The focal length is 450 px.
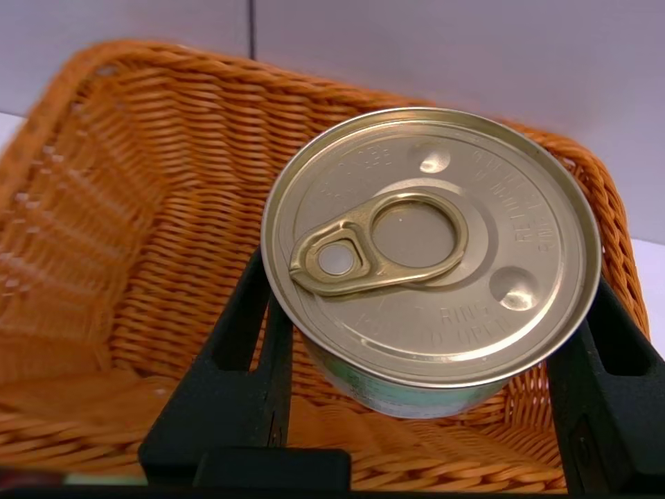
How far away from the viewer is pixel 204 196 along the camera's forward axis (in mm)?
291

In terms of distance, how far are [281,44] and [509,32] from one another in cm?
11.4

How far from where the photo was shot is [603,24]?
0.650ft

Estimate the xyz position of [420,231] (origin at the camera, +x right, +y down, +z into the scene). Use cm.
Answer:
(2.0, -0.4, 9.8)

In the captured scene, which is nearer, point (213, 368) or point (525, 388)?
point (213, 368)

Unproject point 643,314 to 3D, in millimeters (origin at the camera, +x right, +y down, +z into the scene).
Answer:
(148, 31, 199)

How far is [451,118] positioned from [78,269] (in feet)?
0.640

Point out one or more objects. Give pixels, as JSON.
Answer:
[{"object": "gold pull-ring lid", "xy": [431, 250]}]

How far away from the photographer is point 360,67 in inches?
9.47

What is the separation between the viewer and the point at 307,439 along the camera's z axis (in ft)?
0.649

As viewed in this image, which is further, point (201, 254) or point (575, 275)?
point (201, 254)

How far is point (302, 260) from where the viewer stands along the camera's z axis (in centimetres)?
9.5

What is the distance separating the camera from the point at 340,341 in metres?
0.087

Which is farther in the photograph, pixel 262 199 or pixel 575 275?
pixel 262 199

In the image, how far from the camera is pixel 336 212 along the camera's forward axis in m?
0.102

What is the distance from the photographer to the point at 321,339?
0.088 meters

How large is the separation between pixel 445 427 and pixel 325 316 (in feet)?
0.613

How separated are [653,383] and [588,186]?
0.653 feet
